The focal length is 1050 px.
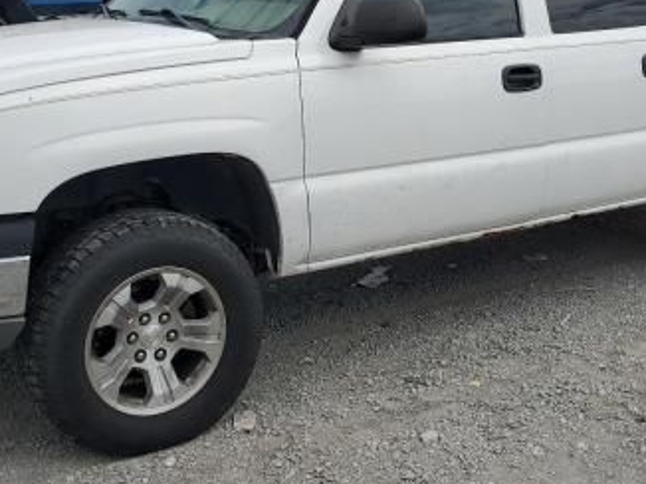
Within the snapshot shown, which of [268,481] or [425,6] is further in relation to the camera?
[425,6]

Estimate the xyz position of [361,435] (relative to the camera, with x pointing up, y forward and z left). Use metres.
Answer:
(-0.71, 3.95, -0.14)

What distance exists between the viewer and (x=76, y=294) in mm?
3481

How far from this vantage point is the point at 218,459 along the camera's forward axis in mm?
3779

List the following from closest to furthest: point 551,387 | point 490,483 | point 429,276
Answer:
point 490,483
point 551,387
point 429,276

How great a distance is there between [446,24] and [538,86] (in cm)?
52

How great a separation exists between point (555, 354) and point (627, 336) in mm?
438

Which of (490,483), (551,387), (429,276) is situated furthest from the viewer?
(429,276)

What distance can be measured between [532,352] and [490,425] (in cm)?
79

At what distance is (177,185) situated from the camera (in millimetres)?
4055

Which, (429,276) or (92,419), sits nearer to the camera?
(92,419)

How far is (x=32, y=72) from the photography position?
11.2 ft

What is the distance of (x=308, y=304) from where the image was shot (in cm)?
535

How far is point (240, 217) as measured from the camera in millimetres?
4128

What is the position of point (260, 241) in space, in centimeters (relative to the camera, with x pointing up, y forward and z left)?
(1, 410, 24)

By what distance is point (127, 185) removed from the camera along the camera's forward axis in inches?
153

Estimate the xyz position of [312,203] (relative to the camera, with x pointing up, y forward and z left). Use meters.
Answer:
(0.15, 4.01, 0.04)

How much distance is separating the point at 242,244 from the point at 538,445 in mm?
1383

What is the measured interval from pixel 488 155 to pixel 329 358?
1.13 metres

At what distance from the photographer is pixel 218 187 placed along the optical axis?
4.10 meters

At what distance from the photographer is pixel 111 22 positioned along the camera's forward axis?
4367mm

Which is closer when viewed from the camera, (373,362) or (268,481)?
(268,481)

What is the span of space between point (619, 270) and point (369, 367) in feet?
6.52
